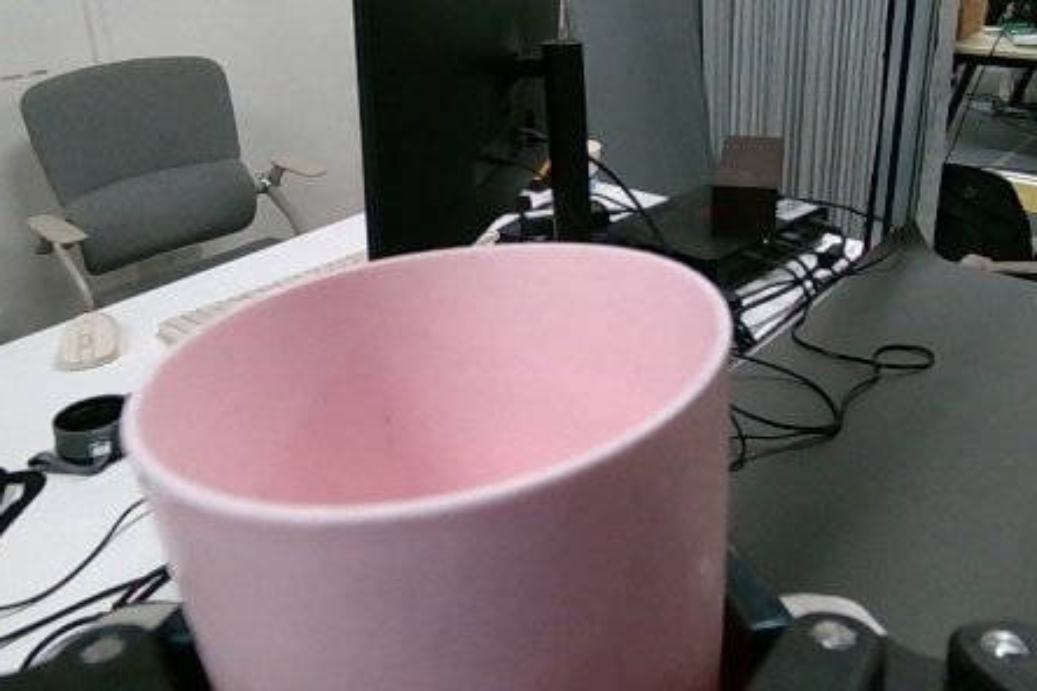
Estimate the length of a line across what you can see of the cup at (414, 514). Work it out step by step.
Actual size ≈ 5.8 cm
Edge pixels: (155, 514), (725, 514)
Apparent size = 725 - 155 = 570 px
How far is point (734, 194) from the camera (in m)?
1.130
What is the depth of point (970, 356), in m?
0.941
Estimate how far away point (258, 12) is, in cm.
237.8
